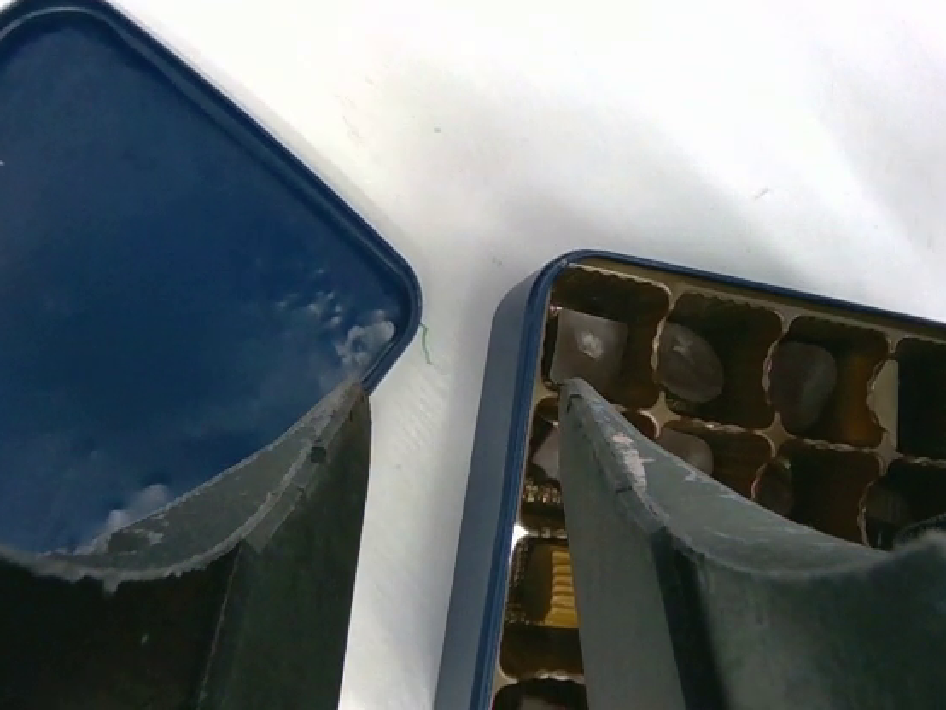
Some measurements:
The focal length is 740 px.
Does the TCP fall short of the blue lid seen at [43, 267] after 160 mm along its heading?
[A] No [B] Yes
[A] No

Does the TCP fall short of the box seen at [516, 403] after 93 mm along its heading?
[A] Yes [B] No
[B] No

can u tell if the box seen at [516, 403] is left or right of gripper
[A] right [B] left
[A] right

